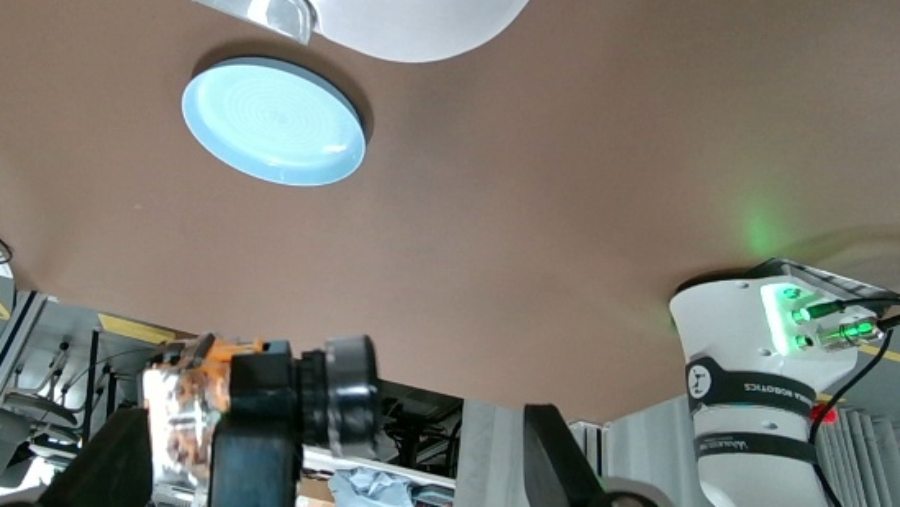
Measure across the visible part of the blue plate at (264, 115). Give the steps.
Physical size ≈ 18.6 cm
Opposite edges: (187, 89), (363, 152)
Apparent size = sqrt((363 - 187)^2 + (152 - 89)^2) = 187 px
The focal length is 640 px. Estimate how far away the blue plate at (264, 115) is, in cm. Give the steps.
Depth = focal length * physical size / apparent size = 640 * 18.6 / 187 = 63.7 cm
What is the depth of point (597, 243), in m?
0.746
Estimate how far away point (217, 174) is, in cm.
77.0
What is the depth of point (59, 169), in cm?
82.8
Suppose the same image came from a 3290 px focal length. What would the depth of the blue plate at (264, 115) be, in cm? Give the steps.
Depth = focal length * physical size / apparent size = 3290 * 18.6 / 187 = 327.2 cm
